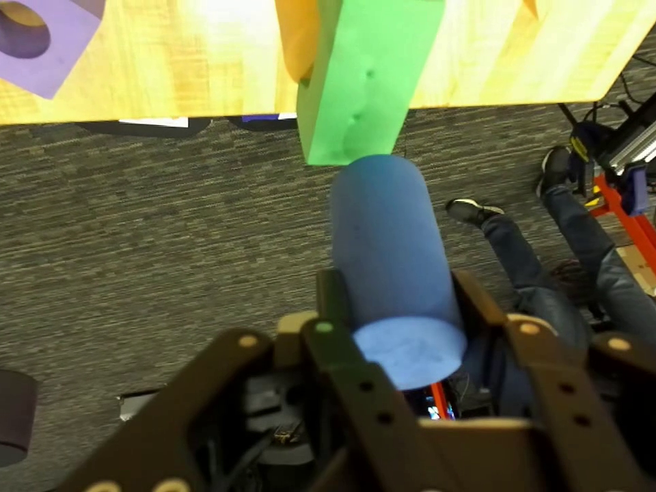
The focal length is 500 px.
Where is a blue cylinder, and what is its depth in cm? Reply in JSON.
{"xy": [395, 260], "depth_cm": 15.7}
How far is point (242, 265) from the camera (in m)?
2.64
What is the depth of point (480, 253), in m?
2.80
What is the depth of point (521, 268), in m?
2.24
